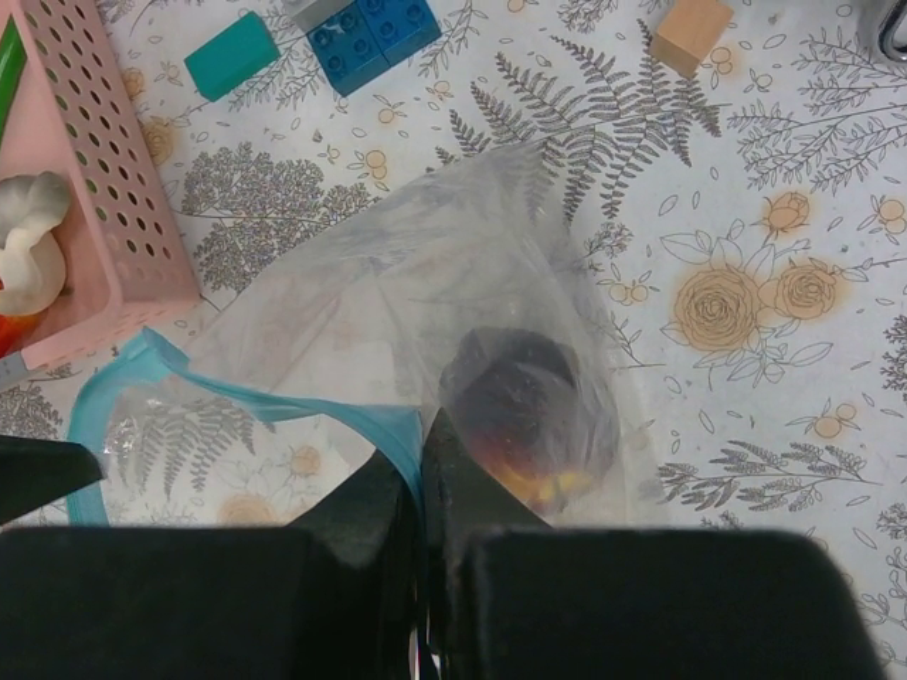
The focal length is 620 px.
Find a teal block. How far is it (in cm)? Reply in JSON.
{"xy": [238, 53], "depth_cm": 34.1}
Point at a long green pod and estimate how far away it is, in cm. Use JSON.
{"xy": [2, 81], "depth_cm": 37.1}
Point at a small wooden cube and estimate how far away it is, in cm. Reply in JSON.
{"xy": [689, 31], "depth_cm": 28.0}
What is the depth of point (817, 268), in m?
0.294
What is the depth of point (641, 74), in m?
0.307
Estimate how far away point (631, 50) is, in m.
0.308
